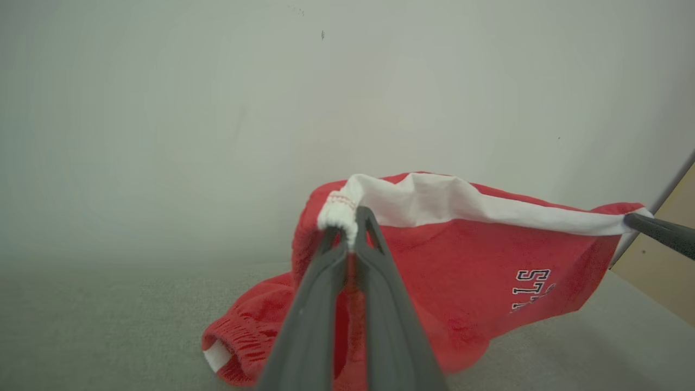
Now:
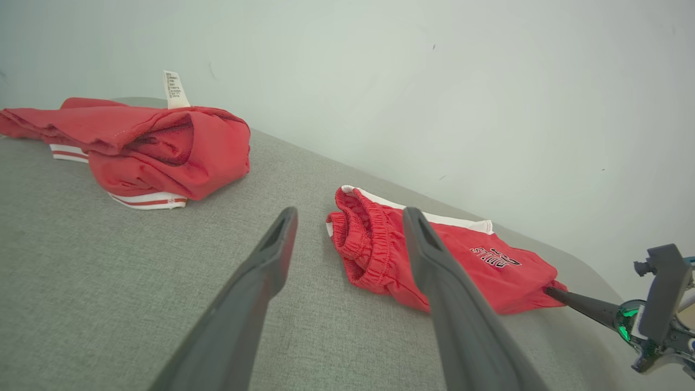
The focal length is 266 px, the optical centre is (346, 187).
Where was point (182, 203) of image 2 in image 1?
out of view
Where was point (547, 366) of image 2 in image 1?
out of view
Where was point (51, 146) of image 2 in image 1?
out of view
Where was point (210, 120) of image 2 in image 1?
out of view
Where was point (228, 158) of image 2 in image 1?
out of view
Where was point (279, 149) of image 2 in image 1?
[72, 343]
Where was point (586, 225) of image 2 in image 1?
[548, 197]
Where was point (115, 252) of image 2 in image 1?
out of view
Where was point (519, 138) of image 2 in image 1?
[468, 132]
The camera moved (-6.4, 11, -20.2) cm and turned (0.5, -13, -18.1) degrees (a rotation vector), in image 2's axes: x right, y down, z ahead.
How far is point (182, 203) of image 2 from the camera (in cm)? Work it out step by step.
In image 1: out of view, so can't triangulate
Estimated depth ≈ 23.6 cm
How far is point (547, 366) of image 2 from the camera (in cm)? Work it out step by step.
In image 1: out of view, so can't triangulate
Estimated depth ≈ 26.0 cm
